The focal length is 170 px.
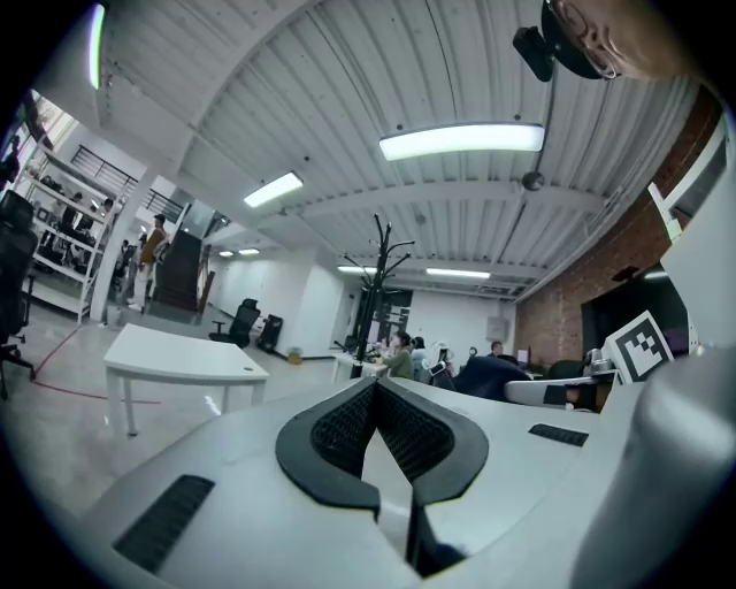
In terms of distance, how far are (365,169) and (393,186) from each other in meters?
0.423

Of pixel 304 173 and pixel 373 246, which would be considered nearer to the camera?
pixel 304 173

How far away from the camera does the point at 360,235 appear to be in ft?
11.306

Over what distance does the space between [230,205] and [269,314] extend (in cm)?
266.7

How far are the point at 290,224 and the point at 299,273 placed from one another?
46.73 inches

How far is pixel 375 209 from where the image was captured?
2556 mm

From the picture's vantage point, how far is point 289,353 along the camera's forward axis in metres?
3.495

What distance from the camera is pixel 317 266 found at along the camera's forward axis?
418.0 cm

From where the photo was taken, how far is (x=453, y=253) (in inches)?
128.96

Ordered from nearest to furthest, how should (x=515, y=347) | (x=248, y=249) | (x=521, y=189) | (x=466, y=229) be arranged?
(x=521, y=189), (x=466, y=229), (x=515, y=347), (x=248, y=249)

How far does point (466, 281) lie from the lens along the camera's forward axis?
385.7 cm

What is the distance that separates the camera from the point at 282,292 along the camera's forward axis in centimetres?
409.4

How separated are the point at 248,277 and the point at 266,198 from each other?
389.9 cm

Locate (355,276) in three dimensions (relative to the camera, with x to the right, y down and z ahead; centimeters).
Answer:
(-51.1, -49.4, 521.2)

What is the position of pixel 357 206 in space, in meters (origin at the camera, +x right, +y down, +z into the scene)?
(-0.216, -1.186, 2.231)

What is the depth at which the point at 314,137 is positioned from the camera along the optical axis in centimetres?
145.5

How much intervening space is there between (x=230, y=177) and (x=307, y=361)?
412.3 centimetres

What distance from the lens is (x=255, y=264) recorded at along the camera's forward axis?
4.925 m

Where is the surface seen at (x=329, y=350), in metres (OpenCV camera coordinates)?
(-1.229, 1.629, 4.717)

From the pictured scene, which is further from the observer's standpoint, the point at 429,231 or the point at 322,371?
the point at 322,371

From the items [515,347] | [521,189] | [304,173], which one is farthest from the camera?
[515,347]

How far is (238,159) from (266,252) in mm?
3507

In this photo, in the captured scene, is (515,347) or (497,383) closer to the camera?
(497,383)
